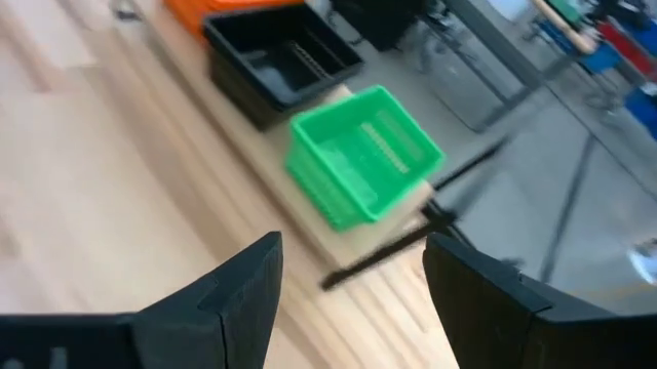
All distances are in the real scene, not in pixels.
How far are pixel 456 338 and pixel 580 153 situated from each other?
171.96 inches

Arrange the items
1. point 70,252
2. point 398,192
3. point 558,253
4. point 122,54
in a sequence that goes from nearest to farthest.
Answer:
point 70,252 < point 398,192 < point 122,54 < point 558,253

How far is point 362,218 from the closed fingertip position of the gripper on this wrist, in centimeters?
17.1

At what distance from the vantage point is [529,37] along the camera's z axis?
8.740 ft

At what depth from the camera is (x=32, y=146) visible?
0.930 feet

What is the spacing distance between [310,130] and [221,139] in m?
0.116

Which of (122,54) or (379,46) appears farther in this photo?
(379,46)

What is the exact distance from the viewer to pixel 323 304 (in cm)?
34.0

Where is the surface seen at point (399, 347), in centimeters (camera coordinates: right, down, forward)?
(7.8, 17.3, 35.6)

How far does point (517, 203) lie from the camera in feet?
7.885

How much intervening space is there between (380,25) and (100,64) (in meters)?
2.292

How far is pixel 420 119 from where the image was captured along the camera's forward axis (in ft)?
7.398

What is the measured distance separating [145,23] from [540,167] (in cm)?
324.8

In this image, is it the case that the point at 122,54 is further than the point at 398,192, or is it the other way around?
the point at 122,54

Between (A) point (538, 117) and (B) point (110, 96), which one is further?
(A) point (538, 117)

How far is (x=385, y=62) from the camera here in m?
2.418

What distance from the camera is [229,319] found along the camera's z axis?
6.1 cm

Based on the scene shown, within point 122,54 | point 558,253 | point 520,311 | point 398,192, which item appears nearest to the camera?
point 520,311

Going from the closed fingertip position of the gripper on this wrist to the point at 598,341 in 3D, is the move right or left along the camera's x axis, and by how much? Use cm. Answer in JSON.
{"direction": "right", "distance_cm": 2.8}

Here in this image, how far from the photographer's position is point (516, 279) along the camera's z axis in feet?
0.239

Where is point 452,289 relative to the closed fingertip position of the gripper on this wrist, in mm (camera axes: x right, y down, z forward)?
(22, 9, -22)

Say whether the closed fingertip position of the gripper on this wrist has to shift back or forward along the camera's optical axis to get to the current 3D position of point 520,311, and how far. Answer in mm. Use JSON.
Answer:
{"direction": "back", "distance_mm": 47}

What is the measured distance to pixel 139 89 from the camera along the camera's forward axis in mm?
361

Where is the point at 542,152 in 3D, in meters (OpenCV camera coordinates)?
(1.992, -0.320, 3.069)

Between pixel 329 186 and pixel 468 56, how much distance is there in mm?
2874

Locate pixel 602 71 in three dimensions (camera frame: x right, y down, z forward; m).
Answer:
(3.226, -1.357, 3.885)

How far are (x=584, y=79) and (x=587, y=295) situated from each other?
309.7 centimetres
